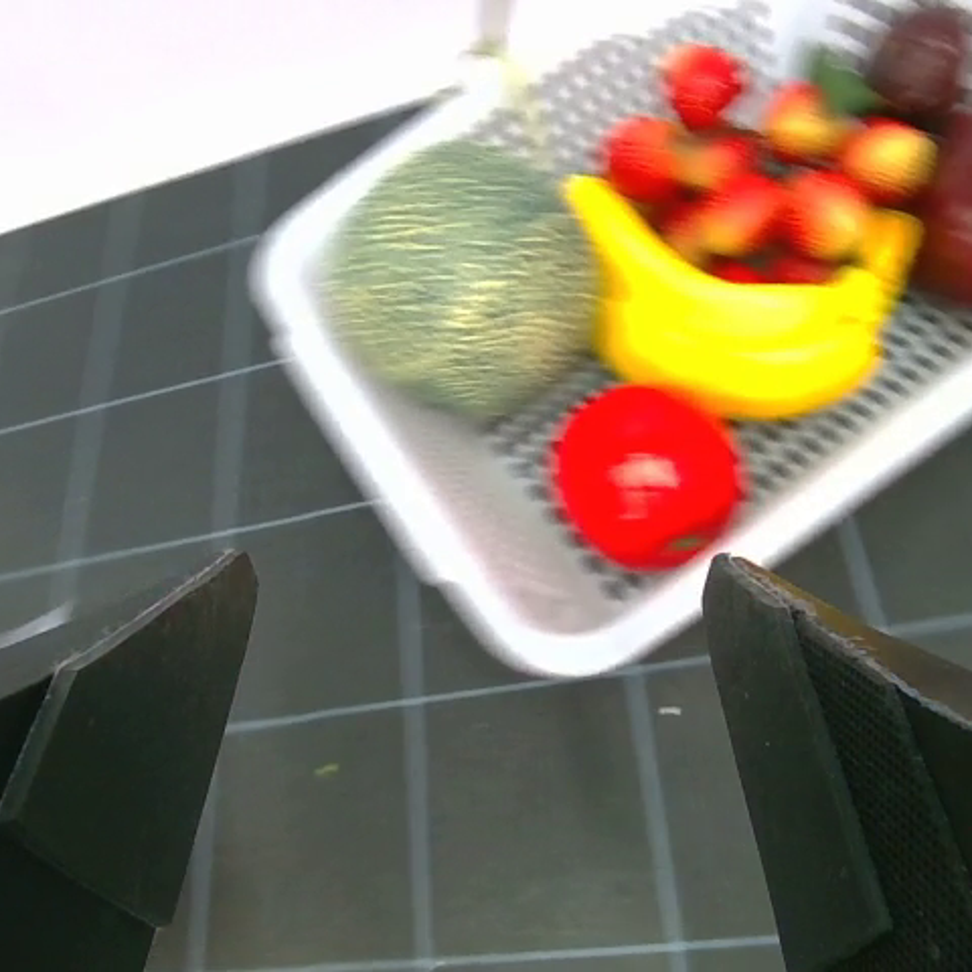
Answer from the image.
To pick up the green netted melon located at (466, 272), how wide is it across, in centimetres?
10.7 centimetres
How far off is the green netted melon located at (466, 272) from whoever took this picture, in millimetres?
301 millimetres
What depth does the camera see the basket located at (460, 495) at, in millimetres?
324 millimetres
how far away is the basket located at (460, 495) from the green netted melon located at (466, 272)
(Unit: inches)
3.5 inches
